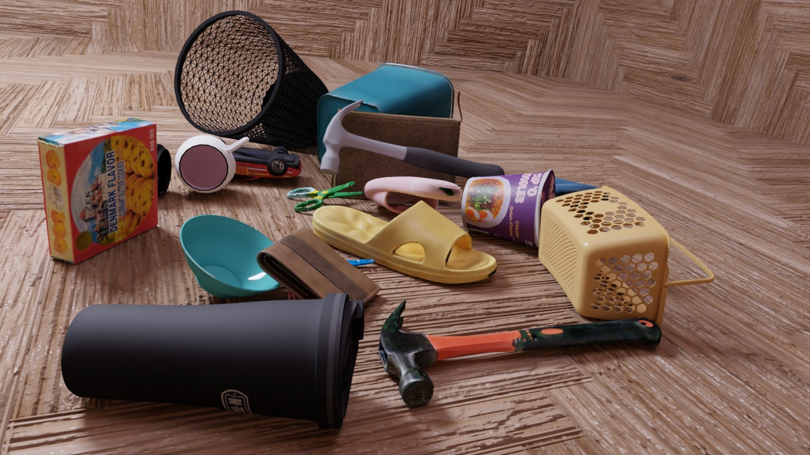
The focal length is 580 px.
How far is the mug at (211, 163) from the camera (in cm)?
90.4
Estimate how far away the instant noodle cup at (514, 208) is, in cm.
87.7
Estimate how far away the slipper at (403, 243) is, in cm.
77.3
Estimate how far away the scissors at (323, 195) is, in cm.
93.9
